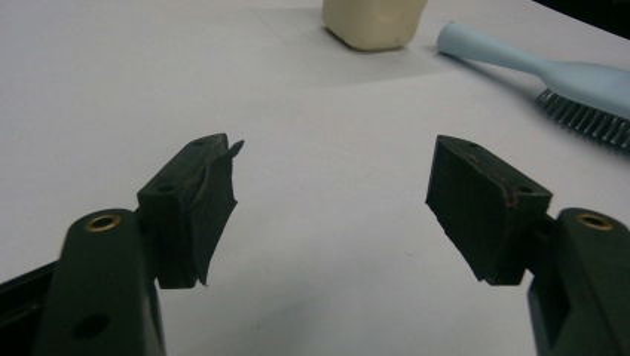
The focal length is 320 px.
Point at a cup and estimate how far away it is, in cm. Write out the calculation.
Location: (372, 22)
Opposite edges: (324, 25), (418, 25)
Span in pixels = 418 - 324 = 94 px
Physical span ~ 9.3 cm
Distance from the camera = focal length * physical span / span in pixels = 320 * 9.3 / 94 = 31.7 cm
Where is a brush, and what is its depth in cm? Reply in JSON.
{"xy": [572, 79], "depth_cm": 25.8}
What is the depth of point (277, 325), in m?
0.124
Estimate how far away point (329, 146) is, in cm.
20.6
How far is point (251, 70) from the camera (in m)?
0.262
